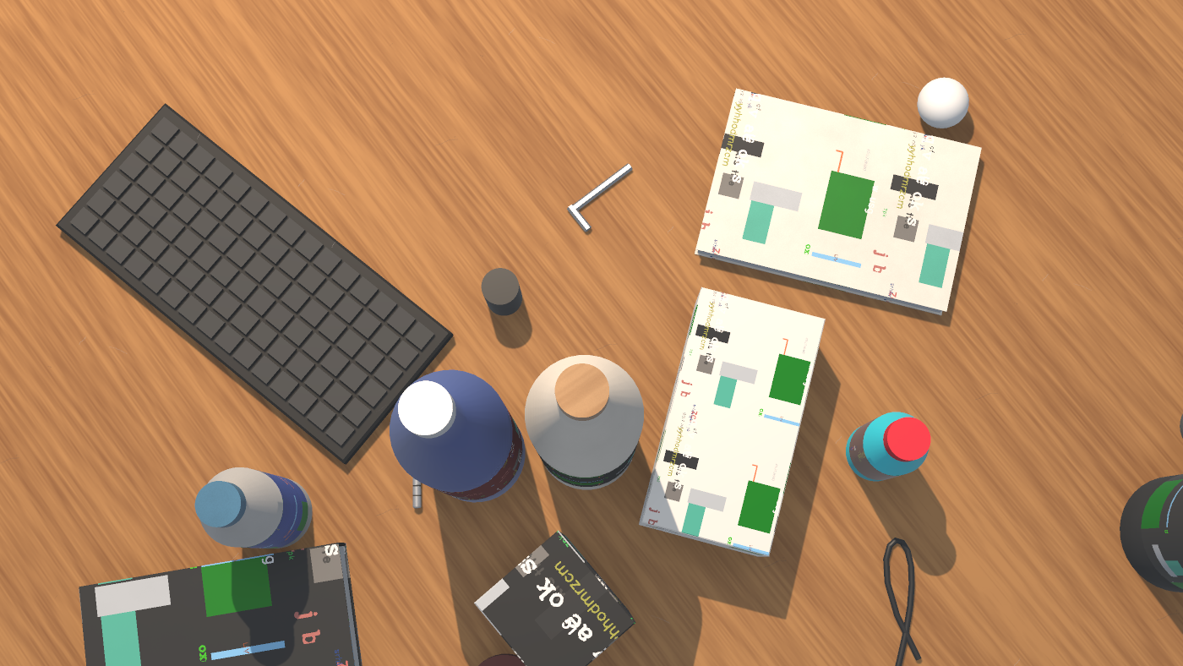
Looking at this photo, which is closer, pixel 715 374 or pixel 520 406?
pixel 715 374

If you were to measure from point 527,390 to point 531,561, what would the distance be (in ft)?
0.80

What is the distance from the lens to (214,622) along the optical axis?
955 mm

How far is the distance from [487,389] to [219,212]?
33.2cm

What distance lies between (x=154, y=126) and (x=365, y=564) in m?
0.39

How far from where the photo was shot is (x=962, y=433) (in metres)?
1.00

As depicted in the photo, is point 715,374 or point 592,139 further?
point 592,139

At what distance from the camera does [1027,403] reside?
1009 mm

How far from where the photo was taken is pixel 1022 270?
102.7 centimetres

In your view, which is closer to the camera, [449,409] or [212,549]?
[449,409]

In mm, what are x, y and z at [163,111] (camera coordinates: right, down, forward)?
(-343, -177, 1039)

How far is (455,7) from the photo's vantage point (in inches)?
42.04

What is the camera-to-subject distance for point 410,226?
1.04 m

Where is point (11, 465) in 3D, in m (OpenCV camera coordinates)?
(-0.450, 0.103, 1.004)

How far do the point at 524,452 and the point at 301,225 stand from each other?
0.25 metres

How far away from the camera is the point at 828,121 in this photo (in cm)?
103.2

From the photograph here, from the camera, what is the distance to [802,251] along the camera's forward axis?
1014 millimetres
